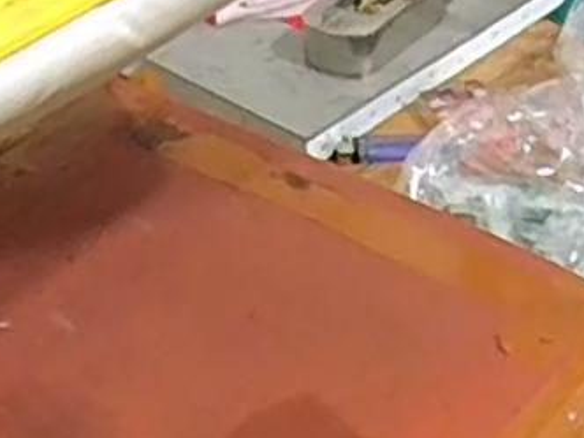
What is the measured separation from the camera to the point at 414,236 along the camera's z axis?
571 millimetres

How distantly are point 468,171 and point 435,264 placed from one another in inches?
10.29

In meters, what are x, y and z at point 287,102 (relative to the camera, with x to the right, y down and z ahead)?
(-0.004, -0.098, 0.929)

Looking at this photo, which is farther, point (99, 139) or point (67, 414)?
point (99, 139)

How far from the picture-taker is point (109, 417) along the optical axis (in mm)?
488

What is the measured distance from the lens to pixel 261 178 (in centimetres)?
61.9

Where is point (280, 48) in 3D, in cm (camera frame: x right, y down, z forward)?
(-1.0, -15.5, 99.8)

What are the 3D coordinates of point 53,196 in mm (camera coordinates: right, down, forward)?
(-136, -13, 626)

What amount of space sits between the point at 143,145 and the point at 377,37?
35.7cm

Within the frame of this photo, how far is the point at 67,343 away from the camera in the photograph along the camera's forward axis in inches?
20.85

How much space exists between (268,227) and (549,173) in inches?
10.64

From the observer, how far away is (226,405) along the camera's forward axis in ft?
1.607

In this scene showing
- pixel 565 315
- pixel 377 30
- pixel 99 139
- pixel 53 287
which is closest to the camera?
pixel 565 315

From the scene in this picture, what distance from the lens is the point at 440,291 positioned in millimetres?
537

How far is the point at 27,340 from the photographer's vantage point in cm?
53.3

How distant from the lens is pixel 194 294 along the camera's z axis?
55.1cm

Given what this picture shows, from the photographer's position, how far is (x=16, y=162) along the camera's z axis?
651 millimetres

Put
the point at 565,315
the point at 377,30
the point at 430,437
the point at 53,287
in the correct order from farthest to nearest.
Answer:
the point at 377,30 → the point at 53,287 → the point at 565,315 → the point at 430,437

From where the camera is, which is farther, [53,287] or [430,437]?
[53,287]

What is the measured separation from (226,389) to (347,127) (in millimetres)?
405

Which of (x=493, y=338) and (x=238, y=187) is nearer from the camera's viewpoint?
(x=493, y=338)

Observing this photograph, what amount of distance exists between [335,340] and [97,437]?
0.120 meters

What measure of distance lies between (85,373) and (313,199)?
16.1cm
